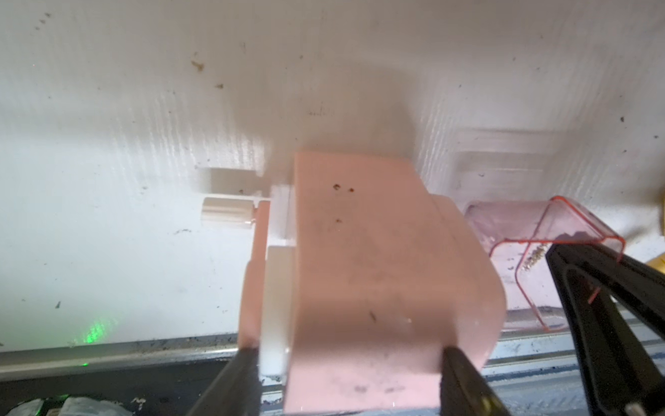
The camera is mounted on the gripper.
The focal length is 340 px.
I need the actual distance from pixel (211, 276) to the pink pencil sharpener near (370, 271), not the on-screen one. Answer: approximately 10.9 cm
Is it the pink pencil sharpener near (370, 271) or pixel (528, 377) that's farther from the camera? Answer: pixel (528, 377)
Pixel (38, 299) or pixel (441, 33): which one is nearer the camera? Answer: pixel (441, 33)
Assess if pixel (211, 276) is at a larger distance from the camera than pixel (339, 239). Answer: yes
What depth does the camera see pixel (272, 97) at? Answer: approximately 12.7 cm
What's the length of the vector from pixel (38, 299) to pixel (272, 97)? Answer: approximately 14.5 cm
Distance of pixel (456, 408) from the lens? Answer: approximately 8.4 cm
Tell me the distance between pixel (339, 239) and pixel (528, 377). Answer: approximately 25.6 cm
